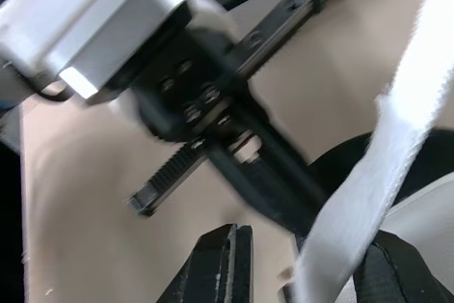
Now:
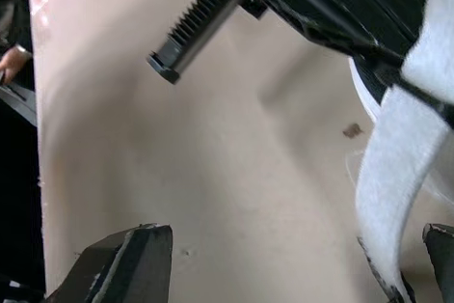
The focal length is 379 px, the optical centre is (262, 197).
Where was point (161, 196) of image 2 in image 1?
[136, 296]
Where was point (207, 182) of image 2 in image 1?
hidden
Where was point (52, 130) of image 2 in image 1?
[38, 202]
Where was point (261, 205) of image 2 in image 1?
out of view
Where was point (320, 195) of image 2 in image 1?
out of view
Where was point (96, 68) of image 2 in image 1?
[82, 148]
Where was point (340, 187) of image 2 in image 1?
out of view
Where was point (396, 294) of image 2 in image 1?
on the gripper
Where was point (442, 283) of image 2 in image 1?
on the gripper
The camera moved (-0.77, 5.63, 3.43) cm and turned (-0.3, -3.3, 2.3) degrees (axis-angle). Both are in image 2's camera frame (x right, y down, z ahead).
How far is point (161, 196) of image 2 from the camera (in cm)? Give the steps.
Match in image 1: (136, 296)
Lens distortion: small
With the camera's turn undone = (136, 296) rotated by (0.3, 3.3, -2.3) degrees = (164, 297)
Parallax in y = 297 - 196 = 101 px
Pixels from centre = 297 - 197 = 100 px
Depth = (focal length * move down - pixels from centre * move ahead) / parallax = (379 * 5.63 - 100 * 3.43) / 101 = (2133.77 - 343) / 101 = 1790.77 / 101 = 17.7 cm
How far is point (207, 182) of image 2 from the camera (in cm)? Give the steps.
Match in image 1: hidden, so can't triangulate
Depth by eye ~ 16.4 cm
